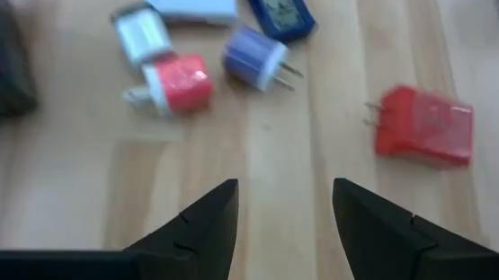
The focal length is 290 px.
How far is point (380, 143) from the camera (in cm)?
20.2
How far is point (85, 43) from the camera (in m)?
0.195
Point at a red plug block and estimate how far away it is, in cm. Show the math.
Position in the image: (423, 126)
Edge pixels: (418, 159), (430, 92)
Apparent size = sqrt((430 - 418)^2 + (159 - 92)^2) = 68 px
True size ≈ 4.6 cm
Depth = focal length * true size / apparent size = 290 * 4.6 / 68 = 19.6 cm
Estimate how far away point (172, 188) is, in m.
0.182
